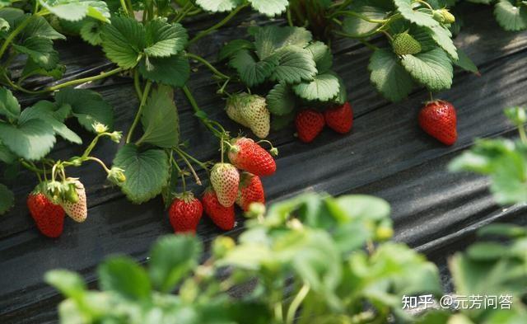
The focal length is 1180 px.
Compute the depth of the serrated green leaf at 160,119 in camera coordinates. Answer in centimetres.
94.6 cm
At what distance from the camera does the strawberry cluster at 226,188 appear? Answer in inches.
37.0 in
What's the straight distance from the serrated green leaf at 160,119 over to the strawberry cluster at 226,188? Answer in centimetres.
7.7 cm
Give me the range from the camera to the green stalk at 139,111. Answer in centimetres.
96.5 cm
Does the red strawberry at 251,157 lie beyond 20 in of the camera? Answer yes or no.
Yes
